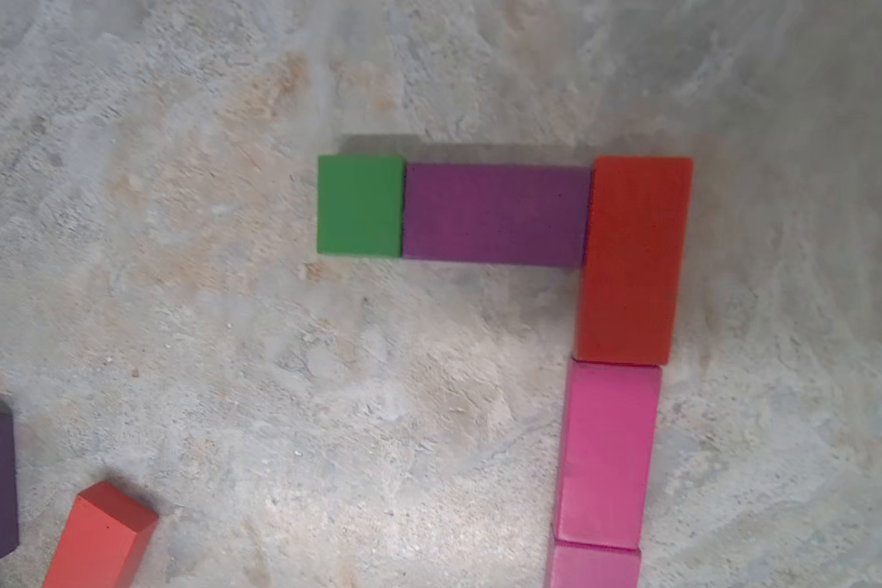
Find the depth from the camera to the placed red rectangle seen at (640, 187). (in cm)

~16.3 cm

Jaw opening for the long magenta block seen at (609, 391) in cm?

~3.0 cm

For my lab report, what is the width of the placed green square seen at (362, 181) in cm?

~2.9 cm

